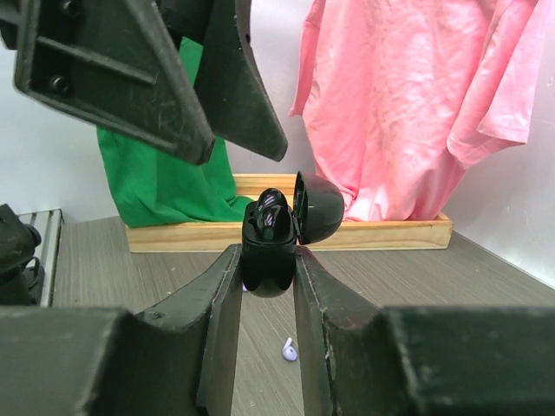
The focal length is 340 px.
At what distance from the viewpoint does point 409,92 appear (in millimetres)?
544

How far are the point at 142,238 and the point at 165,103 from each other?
1.561ft

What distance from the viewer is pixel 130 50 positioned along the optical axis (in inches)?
5.23

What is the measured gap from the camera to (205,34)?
8.08 inches

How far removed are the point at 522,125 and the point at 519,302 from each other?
25.9cm

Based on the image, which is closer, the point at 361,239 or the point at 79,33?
the point at 79,33

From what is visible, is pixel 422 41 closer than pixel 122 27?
No

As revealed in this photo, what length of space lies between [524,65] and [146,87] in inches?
18.61

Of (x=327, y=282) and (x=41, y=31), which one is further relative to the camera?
(x=41, y=31)

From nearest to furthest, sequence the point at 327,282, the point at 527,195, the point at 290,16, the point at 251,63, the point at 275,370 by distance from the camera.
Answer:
the point at 327,282 → the point at 251,63 → the point at 275,370 → the point at 527,195 → the point at 290,16

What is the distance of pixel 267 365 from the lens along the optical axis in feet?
1.285

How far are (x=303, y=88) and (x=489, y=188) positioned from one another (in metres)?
0.408

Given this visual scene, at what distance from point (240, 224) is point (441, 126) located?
1.164ft

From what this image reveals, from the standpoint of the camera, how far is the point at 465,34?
47.0 centimetres

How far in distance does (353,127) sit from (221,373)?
670 millimetres

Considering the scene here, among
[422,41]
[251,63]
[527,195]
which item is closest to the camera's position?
[251,63]

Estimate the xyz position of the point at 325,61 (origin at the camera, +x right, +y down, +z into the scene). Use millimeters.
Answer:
(101, -288, 646)

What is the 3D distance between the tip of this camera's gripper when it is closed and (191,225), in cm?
43.6

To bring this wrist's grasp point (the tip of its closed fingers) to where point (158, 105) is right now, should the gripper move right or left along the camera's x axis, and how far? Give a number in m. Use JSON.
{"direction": "left", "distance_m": 0.043}

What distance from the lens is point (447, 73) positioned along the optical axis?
502 millimetres

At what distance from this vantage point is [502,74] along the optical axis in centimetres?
42.9

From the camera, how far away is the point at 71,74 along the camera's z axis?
0.469 ft

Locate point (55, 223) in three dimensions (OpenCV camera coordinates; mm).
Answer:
(-419, 22, 651)

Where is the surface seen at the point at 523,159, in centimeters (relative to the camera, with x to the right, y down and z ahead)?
(42.4, -8.8, 57.0)

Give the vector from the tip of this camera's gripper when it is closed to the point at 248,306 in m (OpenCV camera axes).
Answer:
(-0.032, 0.114, 0.327)

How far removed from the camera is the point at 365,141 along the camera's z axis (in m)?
0.698

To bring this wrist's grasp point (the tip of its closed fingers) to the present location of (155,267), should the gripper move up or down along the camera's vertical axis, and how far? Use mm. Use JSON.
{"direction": "down", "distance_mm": 71}
